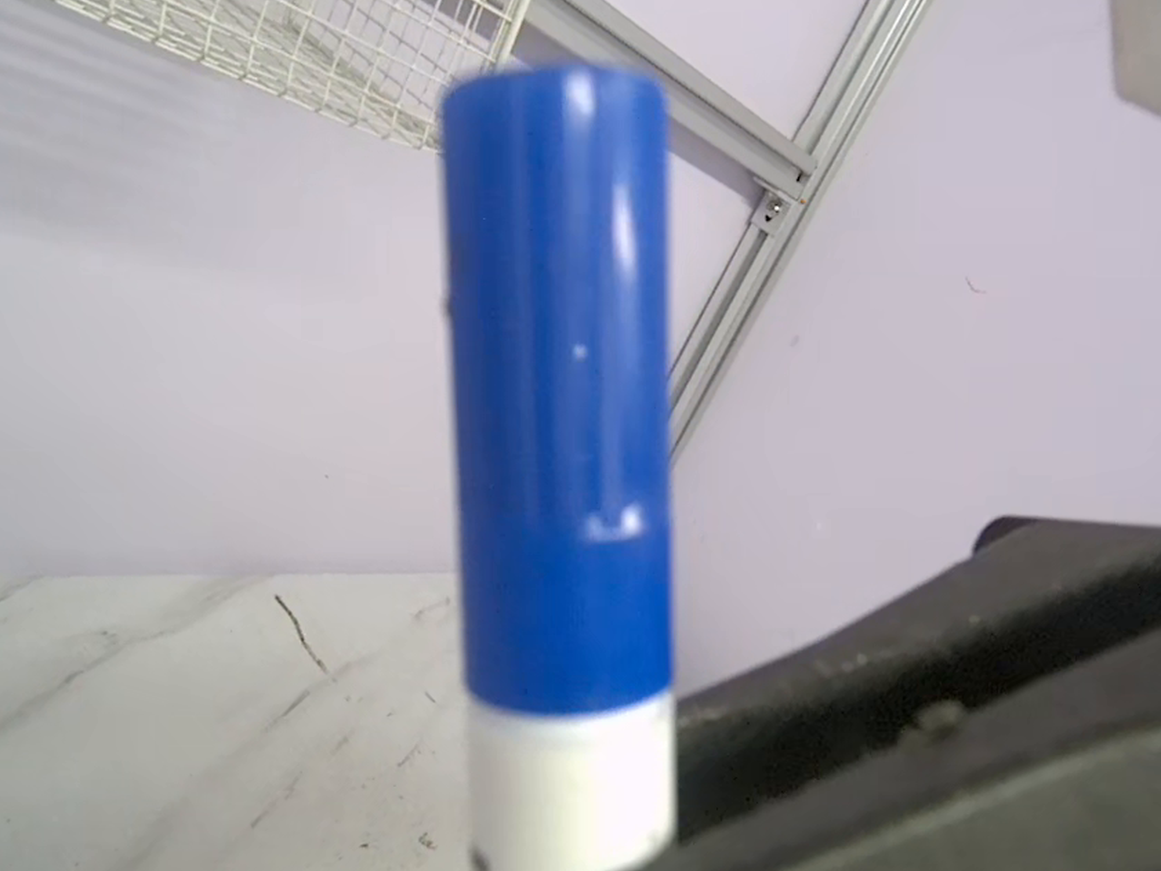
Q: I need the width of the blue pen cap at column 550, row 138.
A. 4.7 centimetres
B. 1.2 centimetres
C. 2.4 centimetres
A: B
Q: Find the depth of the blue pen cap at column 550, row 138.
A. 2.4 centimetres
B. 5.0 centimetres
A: B
